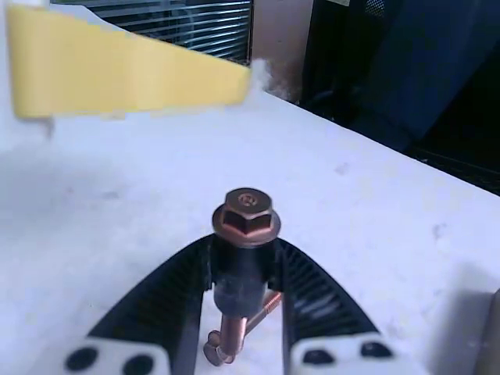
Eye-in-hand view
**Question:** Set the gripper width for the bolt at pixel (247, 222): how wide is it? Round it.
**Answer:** 2 cm

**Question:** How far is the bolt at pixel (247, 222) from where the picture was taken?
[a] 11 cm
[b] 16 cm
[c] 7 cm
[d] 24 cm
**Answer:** [a] 11 cm

